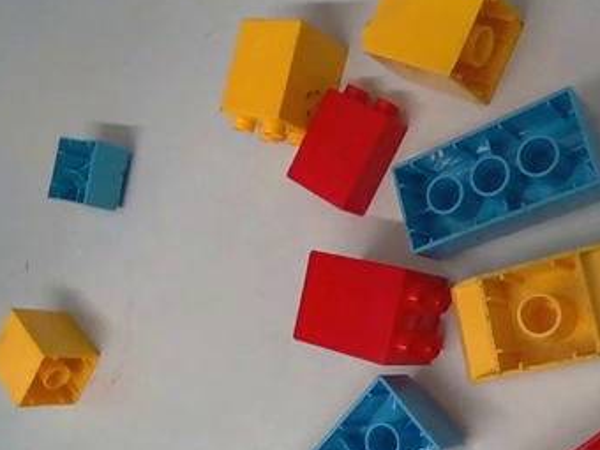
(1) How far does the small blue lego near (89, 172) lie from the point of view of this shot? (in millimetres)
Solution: 331 mm
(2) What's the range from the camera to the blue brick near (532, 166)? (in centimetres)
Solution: 21.4 cm
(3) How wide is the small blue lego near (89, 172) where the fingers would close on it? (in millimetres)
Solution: 38 mm
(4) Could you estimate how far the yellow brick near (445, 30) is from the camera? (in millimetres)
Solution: 221 mm
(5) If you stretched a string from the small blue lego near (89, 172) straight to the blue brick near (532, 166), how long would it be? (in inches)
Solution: 8.5 in
